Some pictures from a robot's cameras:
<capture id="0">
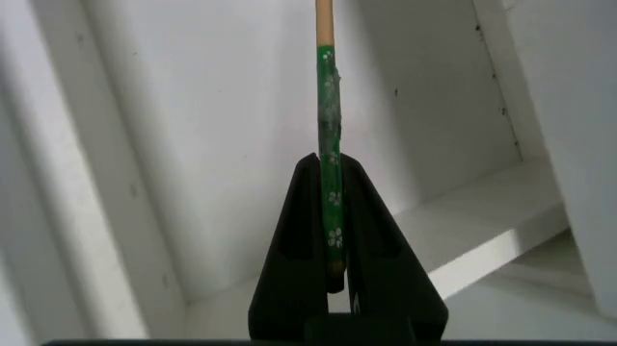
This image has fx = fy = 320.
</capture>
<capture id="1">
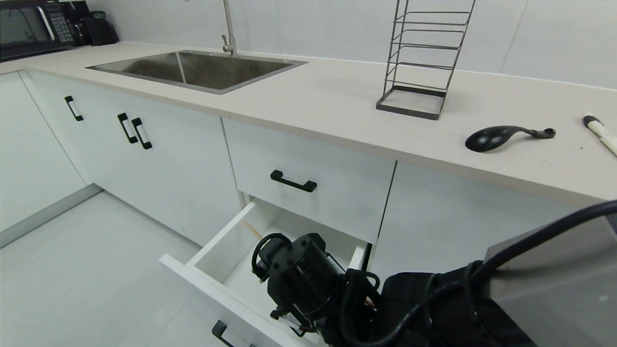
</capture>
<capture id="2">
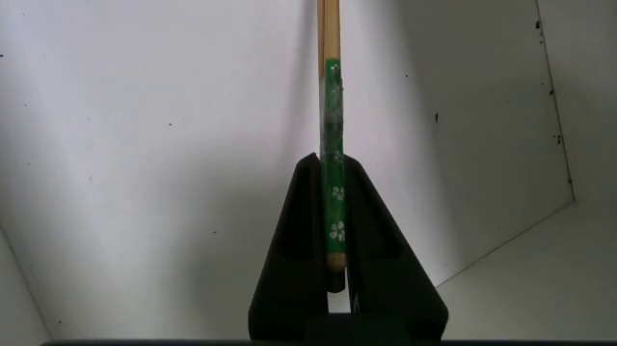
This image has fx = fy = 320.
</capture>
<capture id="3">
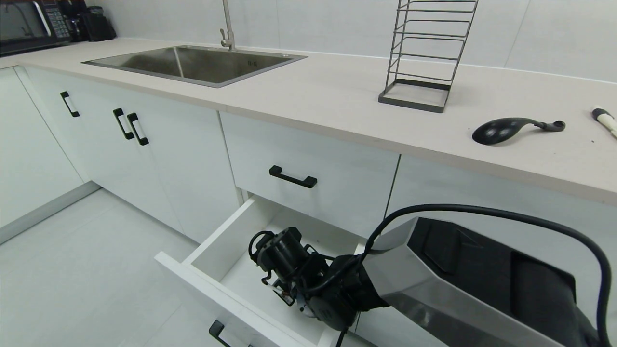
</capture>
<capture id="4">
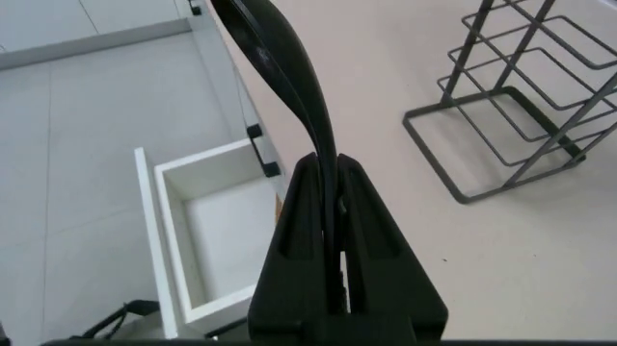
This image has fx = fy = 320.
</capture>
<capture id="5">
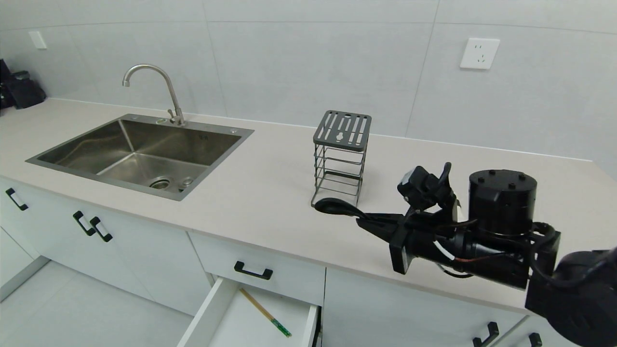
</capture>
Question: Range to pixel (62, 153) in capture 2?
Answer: roughly 0.148 m

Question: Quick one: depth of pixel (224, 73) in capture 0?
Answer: roughly 0.276 m

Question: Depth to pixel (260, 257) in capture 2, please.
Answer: roughly 0.176 m

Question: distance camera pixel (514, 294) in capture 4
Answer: roughly 0.233 m

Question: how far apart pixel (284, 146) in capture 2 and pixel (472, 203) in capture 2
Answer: roughly 0.141 m

